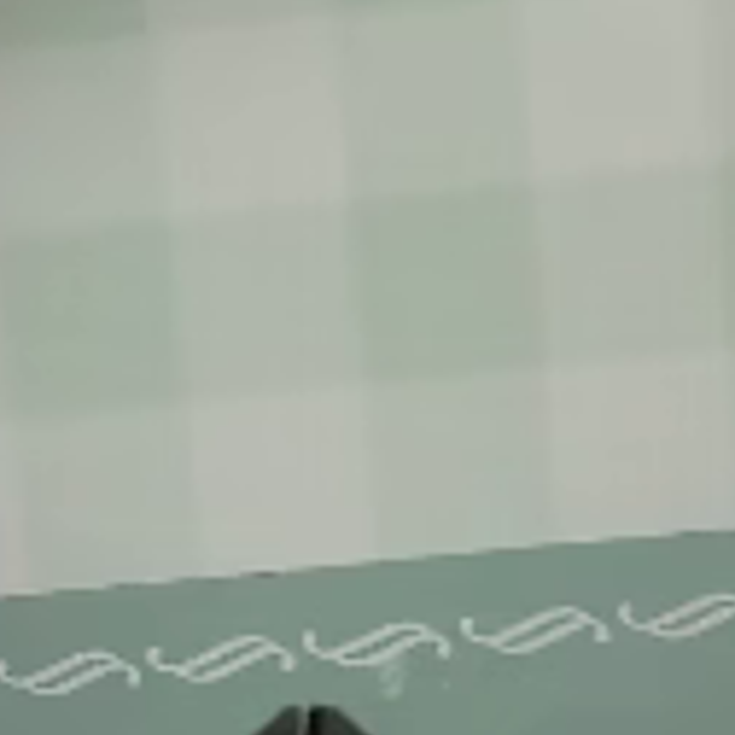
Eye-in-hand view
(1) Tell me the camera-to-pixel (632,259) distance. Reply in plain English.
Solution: Approximately 31.1 cm.
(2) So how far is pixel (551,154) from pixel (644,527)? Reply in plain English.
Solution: Close to 8.8 cm.
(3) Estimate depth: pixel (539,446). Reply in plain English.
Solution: Approximately 31.1 cm.
